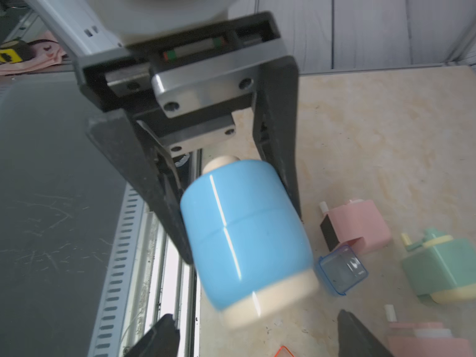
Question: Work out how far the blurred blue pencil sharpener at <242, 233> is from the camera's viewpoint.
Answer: I'd estimate 9.3 cm.

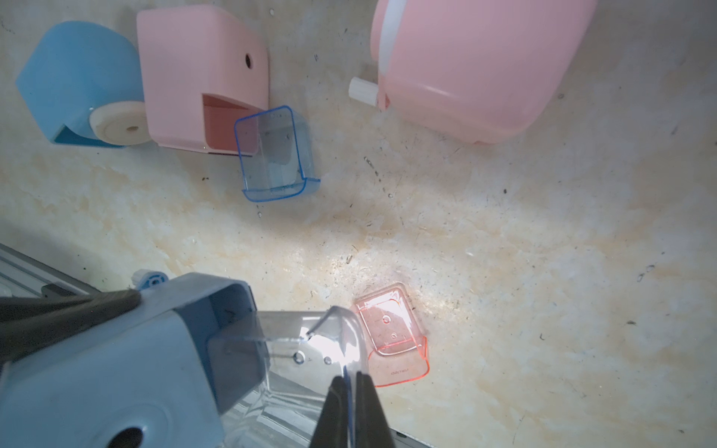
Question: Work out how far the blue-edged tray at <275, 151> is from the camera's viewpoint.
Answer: I'd estimate 20.4 cm.

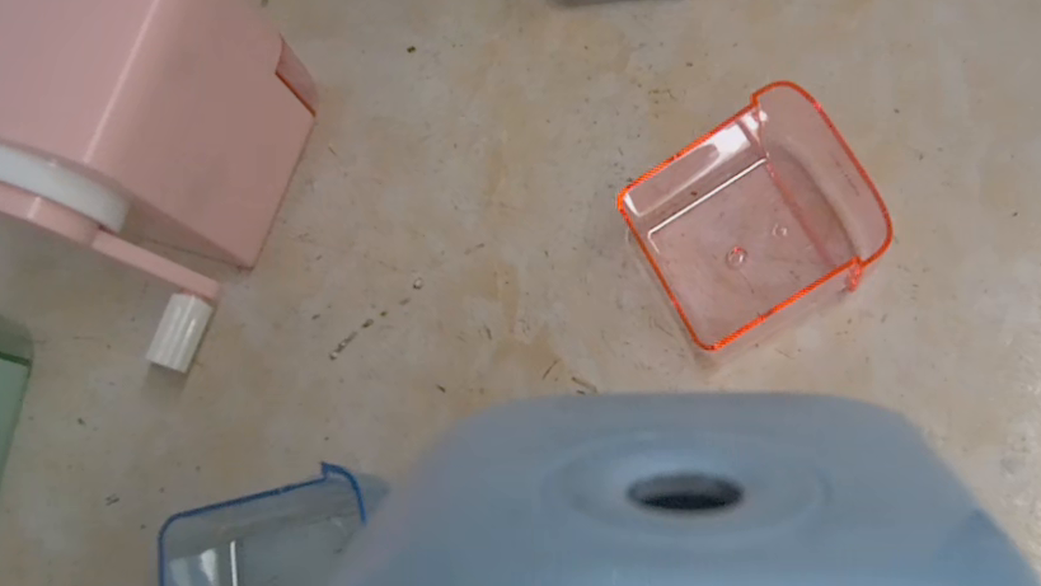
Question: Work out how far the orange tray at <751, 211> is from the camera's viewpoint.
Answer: I'd estimate 25.2 cm.

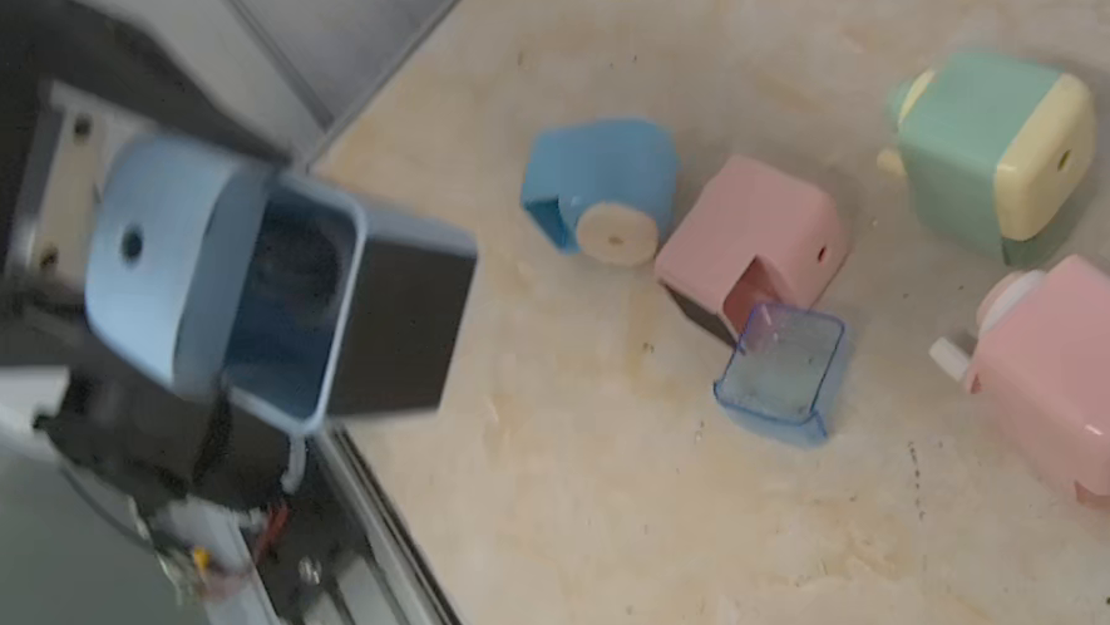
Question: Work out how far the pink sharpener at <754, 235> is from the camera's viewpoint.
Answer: I'd estimate 41.3 cm.

